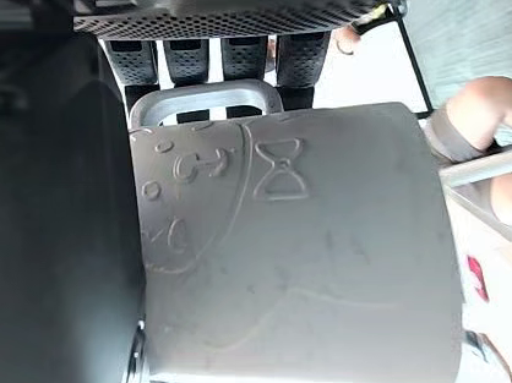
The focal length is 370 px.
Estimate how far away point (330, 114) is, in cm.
8.7
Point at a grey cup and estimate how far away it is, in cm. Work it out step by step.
Position in the image: (294, 247)
Opposite edges: (296, 110), (296, 379)
Span in the image = 379 - 110 = 269 px
True span ≈ 5.6 cm
Distance = focal length * true span / span in the image = 370 * 5.6 / 269 = 7.7 cm
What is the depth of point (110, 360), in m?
0.060
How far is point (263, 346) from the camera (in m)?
0.071
